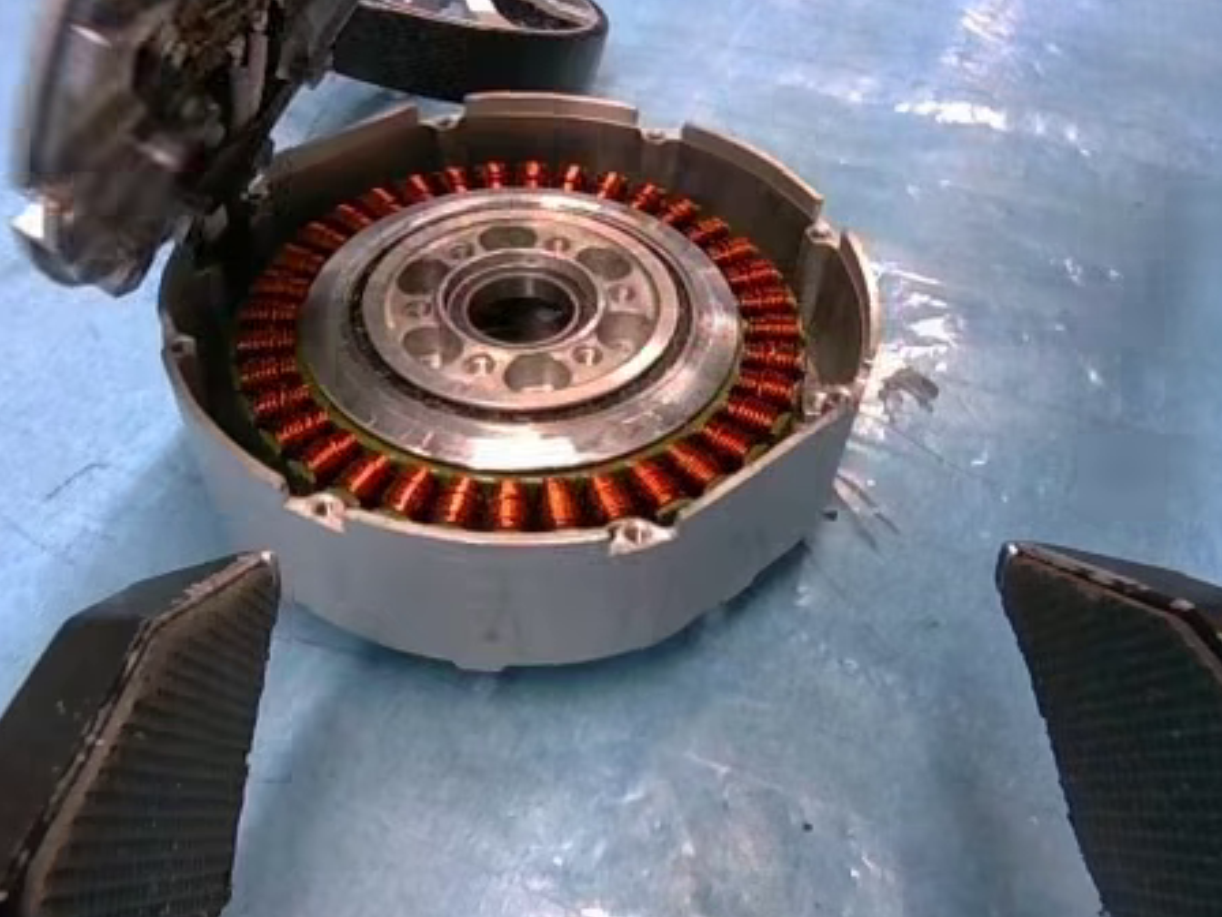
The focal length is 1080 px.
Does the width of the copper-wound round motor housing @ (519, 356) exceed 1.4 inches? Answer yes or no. yes
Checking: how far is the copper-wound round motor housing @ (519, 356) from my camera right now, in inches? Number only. 5.5
